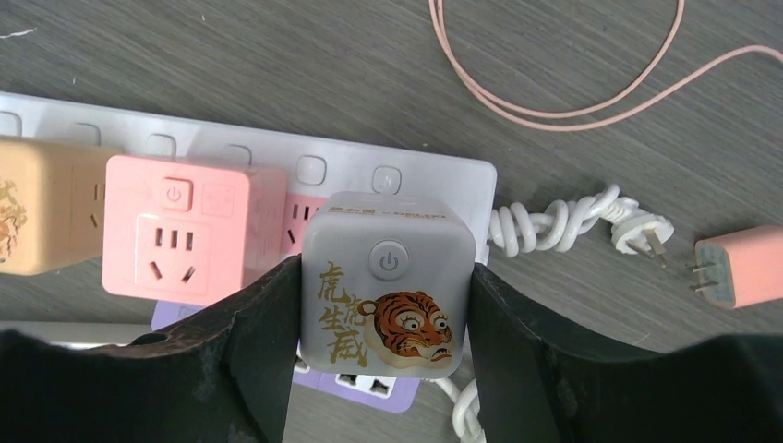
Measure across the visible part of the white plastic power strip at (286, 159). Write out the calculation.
Real span ≈ 24.1 cm
Edges: (65, 101), (489, 214)
Apparent span = √((489 - 65)² + (214 - 101)²) = 439 px
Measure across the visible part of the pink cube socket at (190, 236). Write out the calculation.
Real span ≈ 6.0 cm
Edges: (184, 302), (198, 161)
Apparent span = √((198 - 184)² + (302 - 161)²) = 142 px
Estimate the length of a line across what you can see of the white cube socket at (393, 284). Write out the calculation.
Real span ≈ 5.3 cm
Edges: (303, 280), (468, 289)
Apparent span = √((468 - 303)² + (289 - 280)²) = 165 px
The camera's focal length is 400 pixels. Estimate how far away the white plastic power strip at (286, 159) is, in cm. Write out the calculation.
Depth = focal length · real span / apparent span = 400 · 24.1 / 439 = 22.0 cm
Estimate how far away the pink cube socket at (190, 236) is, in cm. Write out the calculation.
Depth = focal length · real span / apparent span = 400 · 6.0 / 142 = 16.9 cm
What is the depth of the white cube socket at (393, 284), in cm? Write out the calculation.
Depth = focal length · real span / apparent span = 400 · 5.3 / 165 = 12.8 cm
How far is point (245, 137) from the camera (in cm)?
21.7
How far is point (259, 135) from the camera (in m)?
0.218
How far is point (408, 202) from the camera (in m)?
0.154
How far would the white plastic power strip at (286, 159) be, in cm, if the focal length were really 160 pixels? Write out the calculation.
Depth = focal length · real span / apparent span = 160 · 24.1 / 439 = 8.8 cm
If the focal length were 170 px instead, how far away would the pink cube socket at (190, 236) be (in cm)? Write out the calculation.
Depth = focal length · real span / apparent span = 170 · 6.0 / 142 = 7.2 cm
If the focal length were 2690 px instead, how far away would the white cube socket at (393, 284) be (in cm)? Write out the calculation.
Depth = focal length · real span / apparent span = 2690 · 5.3 / 165 = 86.4 cm
